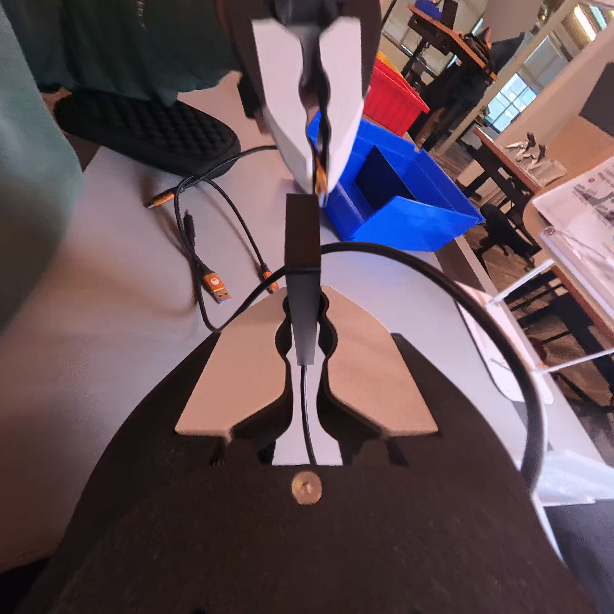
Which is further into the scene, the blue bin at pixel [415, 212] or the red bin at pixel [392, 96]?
the red bin
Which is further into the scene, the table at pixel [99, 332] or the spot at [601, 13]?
the spot at [601, 13]
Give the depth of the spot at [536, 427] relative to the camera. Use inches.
3.0in
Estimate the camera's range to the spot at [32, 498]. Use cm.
12.8cm
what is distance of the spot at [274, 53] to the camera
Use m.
0.151m
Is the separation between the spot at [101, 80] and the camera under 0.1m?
nope
